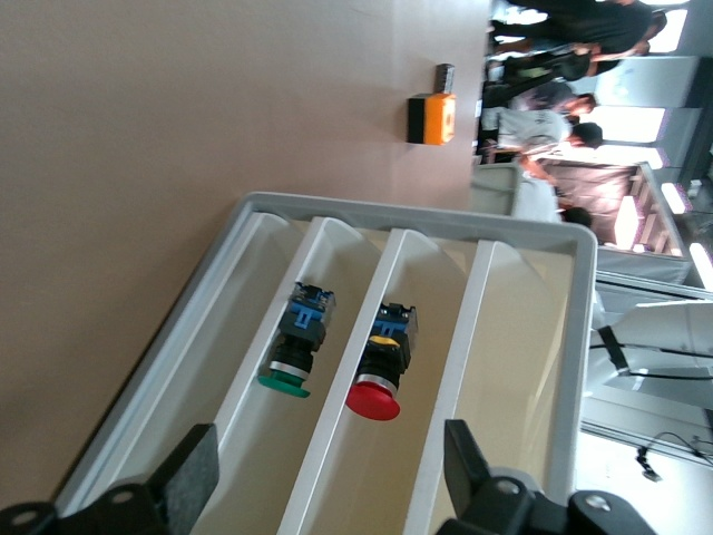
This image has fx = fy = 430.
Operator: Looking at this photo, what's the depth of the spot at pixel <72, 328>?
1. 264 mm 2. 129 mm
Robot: 1. 264 mm
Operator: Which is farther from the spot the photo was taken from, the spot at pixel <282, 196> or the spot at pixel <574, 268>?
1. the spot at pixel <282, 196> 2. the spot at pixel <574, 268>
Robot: 1. the spot at pixel <282, 196>
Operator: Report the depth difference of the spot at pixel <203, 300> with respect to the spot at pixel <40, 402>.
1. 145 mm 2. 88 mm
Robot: 2. 88 mm
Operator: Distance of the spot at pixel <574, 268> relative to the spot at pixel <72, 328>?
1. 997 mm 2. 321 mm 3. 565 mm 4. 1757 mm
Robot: 2. 321 mm
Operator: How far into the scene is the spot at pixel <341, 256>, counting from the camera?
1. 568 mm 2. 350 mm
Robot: 2. 350 mm
